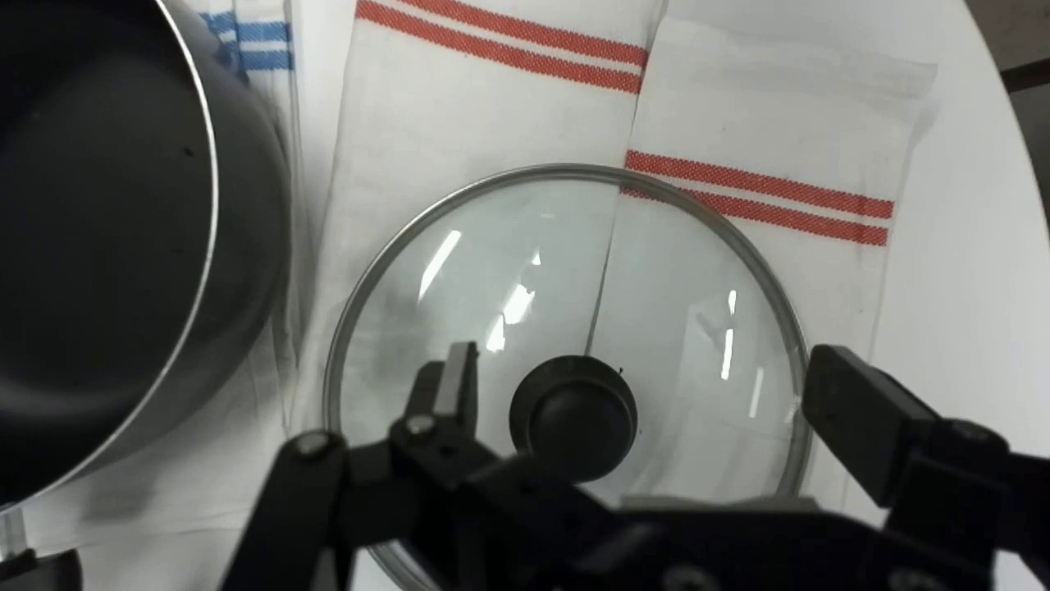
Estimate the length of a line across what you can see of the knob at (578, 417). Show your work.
True size: about 5.8 cm
Opposite edges: (519, 384), (631, 448)
Size in the image = sqrt((631 - 519)^2 + (448 - 384)^2) = 129 px
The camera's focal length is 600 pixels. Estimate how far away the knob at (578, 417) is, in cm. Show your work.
Depth = focal length * true size / size in the image = 600 * 5.8 / 129 = 27.0 cm
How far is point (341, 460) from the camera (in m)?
0.103
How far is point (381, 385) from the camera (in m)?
0.310
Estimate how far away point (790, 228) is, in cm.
31.1
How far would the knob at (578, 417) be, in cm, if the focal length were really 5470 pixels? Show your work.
Depth = focal length * true size / size in the image = 5470 * 5.8 / 129 = 245.9 cm
